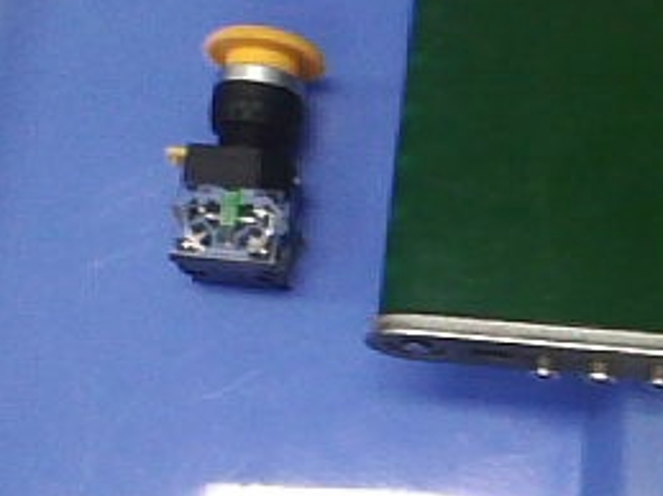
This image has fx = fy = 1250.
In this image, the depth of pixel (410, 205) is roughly 329 mm.
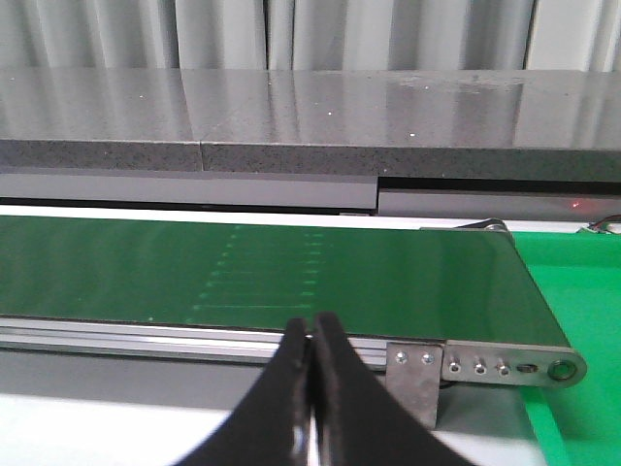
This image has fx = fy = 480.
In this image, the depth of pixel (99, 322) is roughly 316 mm.
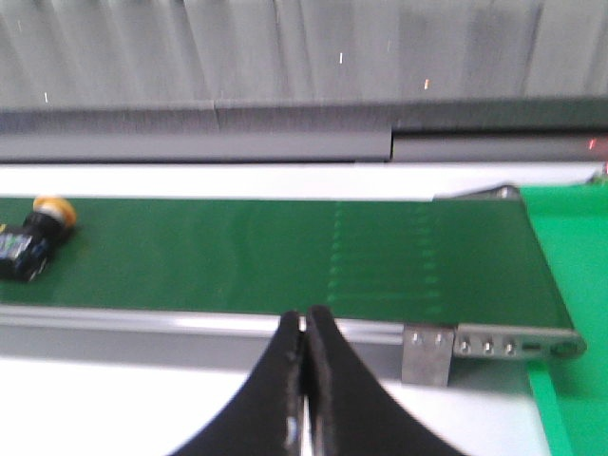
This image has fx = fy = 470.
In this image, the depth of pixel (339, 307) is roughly 336 mm.
